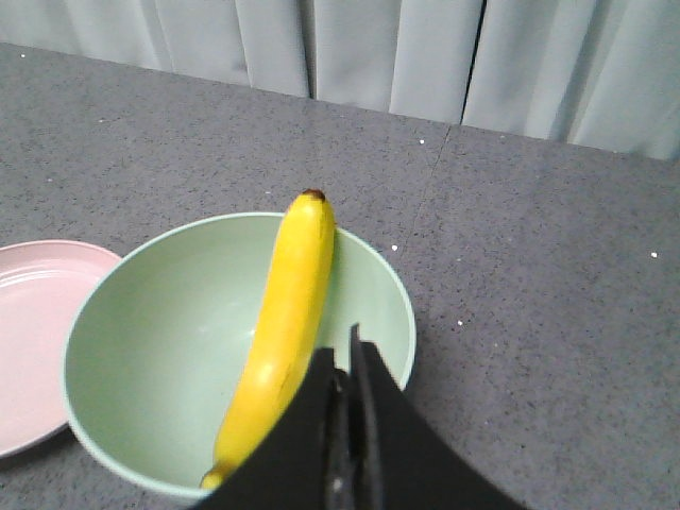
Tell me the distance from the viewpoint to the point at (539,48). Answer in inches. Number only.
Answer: 22.0
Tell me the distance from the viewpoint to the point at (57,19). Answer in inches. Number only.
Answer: 29.2
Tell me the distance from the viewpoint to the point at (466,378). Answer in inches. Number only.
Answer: 15.3
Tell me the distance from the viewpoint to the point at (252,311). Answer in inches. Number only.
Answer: 15.7
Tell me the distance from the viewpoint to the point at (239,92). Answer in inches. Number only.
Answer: 27.7
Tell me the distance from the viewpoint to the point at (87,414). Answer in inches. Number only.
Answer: 10.6
